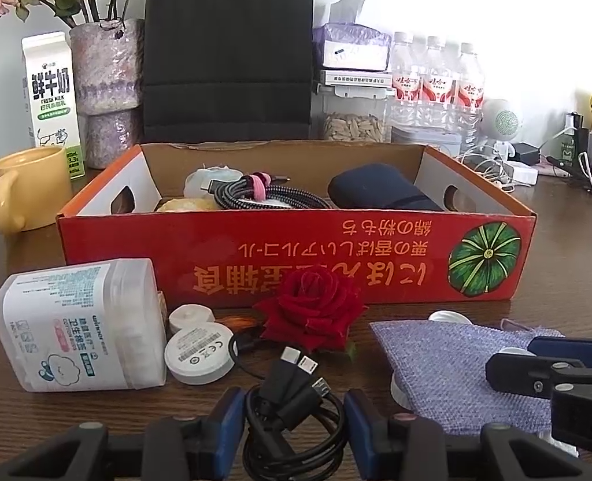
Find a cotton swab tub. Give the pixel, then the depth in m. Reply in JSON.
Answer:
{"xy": [80, 332], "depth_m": 0.181}

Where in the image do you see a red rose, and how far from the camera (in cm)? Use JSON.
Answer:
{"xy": [313, 309], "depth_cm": 22.7}

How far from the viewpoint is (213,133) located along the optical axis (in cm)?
63.7

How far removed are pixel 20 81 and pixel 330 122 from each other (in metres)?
0.586

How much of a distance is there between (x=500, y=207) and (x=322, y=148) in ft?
0.701

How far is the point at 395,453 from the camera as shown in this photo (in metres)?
0.093

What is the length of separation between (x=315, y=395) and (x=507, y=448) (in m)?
0.085

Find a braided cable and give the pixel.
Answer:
[259, 192]

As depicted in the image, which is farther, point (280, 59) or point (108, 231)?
point (280, 59)

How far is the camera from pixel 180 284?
0.884 ft

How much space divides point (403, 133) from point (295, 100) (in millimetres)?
174

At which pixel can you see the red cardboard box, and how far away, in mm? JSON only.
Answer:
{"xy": [299, 258], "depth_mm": 269}

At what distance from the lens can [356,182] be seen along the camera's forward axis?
373 mm

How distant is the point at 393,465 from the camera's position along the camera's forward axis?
0.092m

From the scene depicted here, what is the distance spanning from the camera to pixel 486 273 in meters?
0.290

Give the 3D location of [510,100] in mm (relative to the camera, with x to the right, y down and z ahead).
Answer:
(419, -287, 751)

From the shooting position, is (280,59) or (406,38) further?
(406,38)

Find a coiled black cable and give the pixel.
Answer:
(293, 427)

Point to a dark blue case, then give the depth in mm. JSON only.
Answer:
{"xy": [379, 190], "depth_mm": 361}

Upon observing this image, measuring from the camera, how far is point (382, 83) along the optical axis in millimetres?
583

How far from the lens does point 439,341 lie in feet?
0.716

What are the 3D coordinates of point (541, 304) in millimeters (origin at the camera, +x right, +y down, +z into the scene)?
(195, 46, 301)
